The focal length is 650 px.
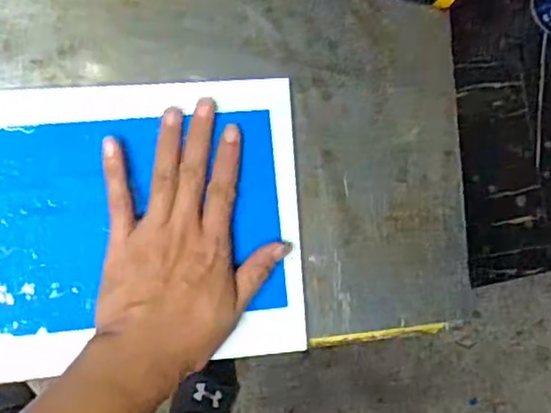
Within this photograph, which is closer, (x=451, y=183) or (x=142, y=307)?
(x=142, y=307)

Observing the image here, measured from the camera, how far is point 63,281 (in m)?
0.453

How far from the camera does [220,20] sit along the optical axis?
1.577 ft

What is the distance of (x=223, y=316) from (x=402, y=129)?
20.0cm

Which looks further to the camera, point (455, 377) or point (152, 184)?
point (455, 377)

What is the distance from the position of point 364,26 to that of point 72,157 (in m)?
0.234

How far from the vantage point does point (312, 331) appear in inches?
19.32

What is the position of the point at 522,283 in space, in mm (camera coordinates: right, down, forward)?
(496, 157, 1332)

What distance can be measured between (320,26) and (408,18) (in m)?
0.068

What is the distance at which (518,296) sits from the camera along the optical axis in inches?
52.60

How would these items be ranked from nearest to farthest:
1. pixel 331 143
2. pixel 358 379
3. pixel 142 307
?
pixel 142 307
pixel 331 143
pixel 358 379

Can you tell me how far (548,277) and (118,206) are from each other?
114.4 cm

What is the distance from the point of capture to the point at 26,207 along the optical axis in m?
0.453

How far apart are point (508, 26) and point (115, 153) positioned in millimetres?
487

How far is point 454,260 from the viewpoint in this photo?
515 millimetres

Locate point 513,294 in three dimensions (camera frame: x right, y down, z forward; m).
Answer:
(0.481, 0.179, 1.336)

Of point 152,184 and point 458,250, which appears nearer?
point 152,184

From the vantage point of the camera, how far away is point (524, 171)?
27.93 inches

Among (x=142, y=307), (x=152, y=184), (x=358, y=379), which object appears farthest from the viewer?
(x=358, y=379)

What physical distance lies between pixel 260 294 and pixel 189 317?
0.252 feet

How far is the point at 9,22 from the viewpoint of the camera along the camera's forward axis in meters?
0.456

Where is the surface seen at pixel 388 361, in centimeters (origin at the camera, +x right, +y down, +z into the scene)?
(22.1, 30.5, 127.9)

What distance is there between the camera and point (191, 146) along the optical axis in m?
0.461
